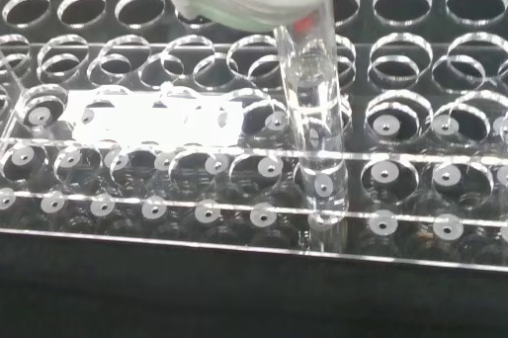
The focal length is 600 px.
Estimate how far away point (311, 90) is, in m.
0.181
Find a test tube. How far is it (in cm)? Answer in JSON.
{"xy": [305, 42], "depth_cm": 16.8}
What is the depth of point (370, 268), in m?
0.231
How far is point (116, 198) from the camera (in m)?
0.252
